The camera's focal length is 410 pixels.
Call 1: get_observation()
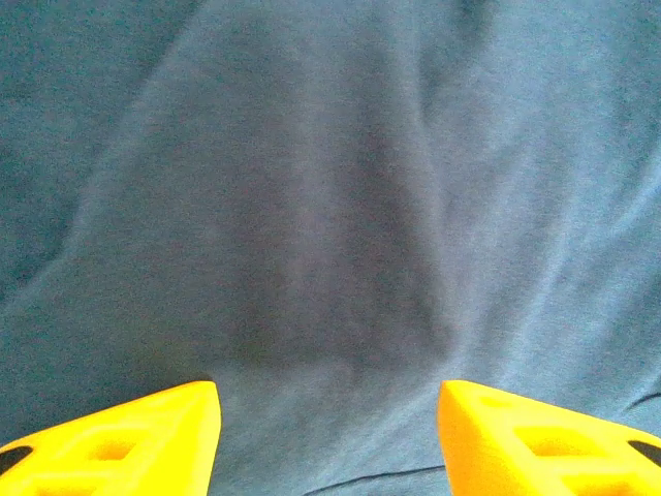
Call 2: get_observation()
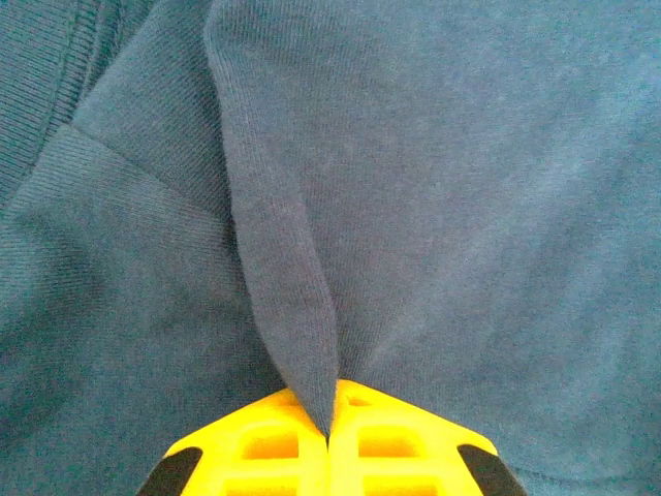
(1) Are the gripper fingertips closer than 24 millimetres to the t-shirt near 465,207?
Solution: no
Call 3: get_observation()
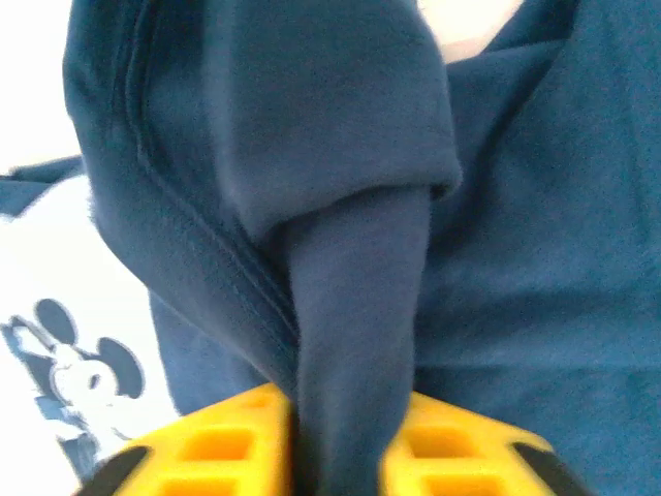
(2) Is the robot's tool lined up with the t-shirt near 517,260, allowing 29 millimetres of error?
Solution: no
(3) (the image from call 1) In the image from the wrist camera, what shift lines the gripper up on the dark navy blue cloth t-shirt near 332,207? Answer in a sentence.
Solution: For the TCP to aim directly at the dark navy blue cloth t-shirt near 332,207, the required in-plane correction is 1 millimetre to the right and 40 millimetres up.
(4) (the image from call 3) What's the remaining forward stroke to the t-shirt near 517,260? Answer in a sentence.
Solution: The forward distance from the fingertips along the gripper's axis to the t-shirt near 517,260 is 18 millimetres.
